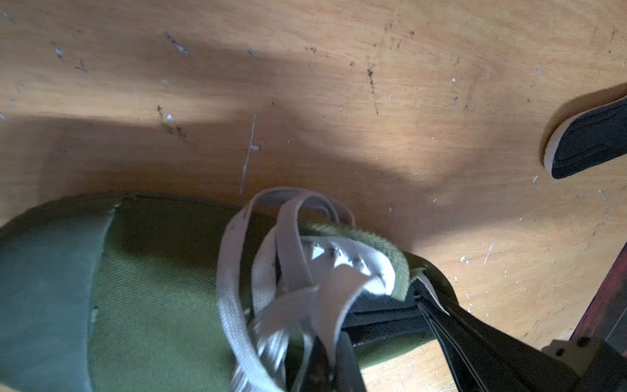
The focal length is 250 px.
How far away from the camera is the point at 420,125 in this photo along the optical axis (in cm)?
18.5

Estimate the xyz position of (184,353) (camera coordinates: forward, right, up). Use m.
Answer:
(0.119, -0.061, -0.071)

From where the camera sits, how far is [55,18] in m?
0.107

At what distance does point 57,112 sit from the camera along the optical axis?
11.7cm

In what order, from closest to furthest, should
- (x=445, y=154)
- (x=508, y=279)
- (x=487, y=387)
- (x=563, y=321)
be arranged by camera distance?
(x=487, y=387) → (x=445, y=154) → (x=508, y=279) → (x=563, y=321)

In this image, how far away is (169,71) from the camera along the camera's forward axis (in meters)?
0.125

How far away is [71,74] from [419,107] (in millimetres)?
194

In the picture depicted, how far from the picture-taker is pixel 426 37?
0.534ft

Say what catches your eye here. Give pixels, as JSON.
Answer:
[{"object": "laces", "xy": [238, 286]}]

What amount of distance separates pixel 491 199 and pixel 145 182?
0.296m

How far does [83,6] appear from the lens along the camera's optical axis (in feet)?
0.355

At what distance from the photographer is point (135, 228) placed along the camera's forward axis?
115 millimetres

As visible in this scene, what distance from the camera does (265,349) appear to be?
9.4 centimetres

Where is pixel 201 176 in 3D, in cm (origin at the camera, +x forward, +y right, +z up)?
(14.6, -6.4, 1.0)

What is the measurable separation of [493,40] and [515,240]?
227 millimetres

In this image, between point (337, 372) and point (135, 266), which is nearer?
point (337, 372)

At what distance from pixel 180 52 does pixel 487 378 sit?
0.228m

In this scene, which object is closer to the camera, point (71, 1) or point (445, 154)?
point (71, 1)
